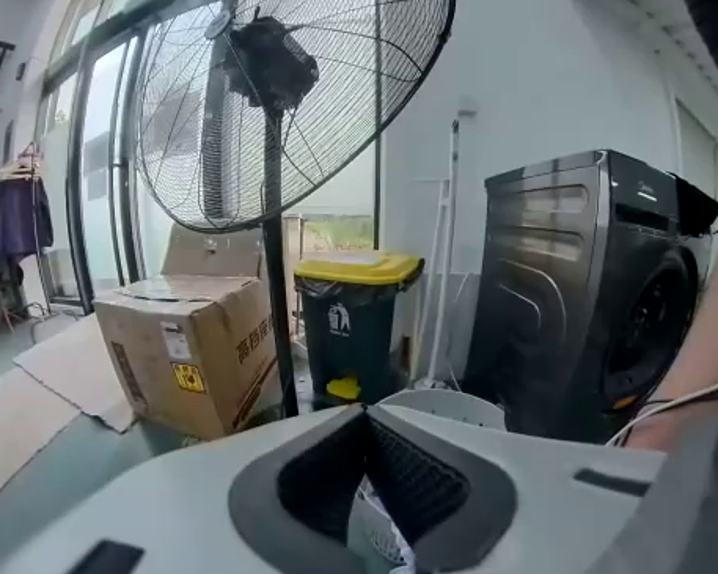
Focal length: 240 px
More than 200 millimeters between the camera and pixel (245, 87)? Answer yes or no. Answer: Yes
Work out how far the yellow lid is from the camera's viewpoint. Answer "N/A" if you can't see it. Answer: 683 millimeters
